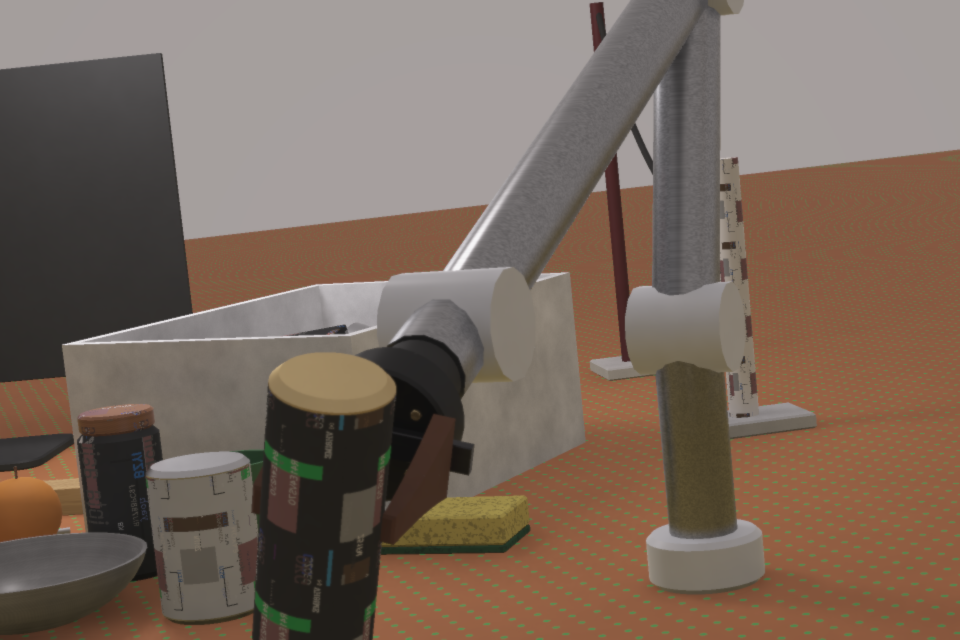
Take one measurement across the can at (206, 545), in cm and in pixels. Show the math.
Actual size ≈ 12.0 cm
Edge pixels: (195, 454), (216, 622)
Apparent size = √((216 - 195)² + (622 - 454)²) = 169 px
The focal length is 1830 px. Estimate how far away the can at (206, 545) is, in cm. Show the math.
Distance from the camera = focal length × actual size / apparent size = 1830 × 12.0 / 169 = 129.9 cm
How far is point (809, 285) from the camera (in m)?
2.973
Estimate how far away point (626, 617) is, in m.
1.198
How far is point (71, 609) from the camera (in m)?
1.285
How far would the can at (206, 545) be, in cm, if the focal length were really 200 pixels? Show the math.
Distance from the camera = focal length × actual size / apparent size = 200 × 12.0 / 169 = 14.2 cm
